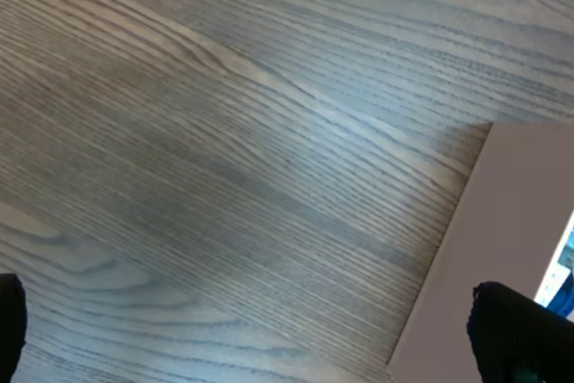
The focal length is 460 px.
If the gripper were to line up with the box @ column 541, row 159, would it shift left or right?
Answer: Right
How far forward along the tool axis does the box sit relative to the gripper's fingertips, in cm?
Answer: 14.2 cm
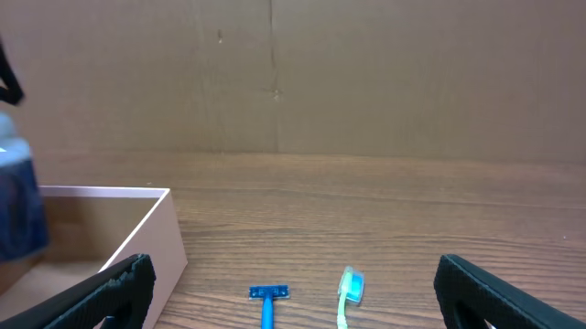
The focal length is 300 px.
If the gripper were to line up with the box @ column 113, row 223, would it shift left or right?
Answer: Left
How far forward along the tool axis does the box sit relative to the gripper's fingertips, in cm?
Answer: 21.0 cm
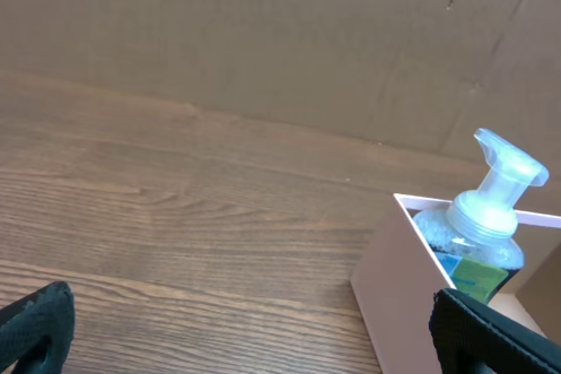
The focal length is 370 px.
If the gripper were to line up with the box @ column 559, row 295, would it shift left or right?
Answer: Right
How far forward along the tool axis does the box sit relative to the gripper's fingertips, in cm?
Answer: 17.5 cm
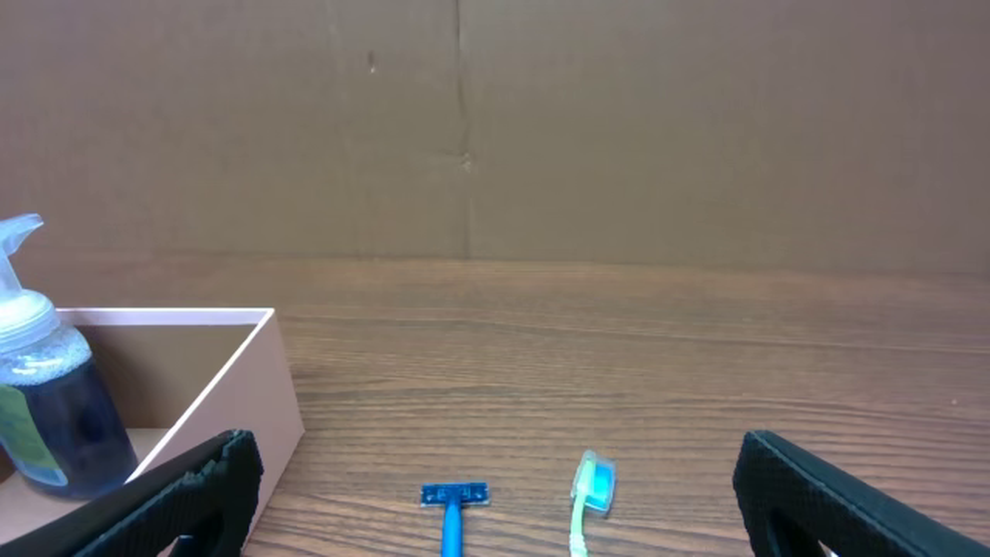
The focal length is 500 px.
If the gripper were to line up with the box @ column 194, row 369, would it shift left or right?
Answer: Left
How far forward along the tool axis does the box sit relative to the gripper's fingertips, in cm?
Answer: 20.9 cm
